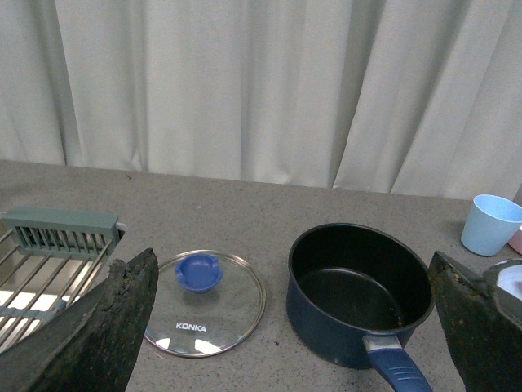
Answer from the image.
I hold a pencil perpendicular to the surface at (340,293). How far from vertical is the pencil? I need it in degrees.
About 4°.
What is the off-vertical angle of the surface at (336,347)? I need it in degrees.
About 7°.
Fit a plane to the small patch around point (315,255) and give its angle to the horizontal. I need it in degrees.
About 87°.
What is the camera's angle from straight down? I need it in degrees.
About 57°.
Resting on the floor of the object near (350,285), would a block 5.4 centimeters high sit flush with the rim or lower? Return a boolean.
True
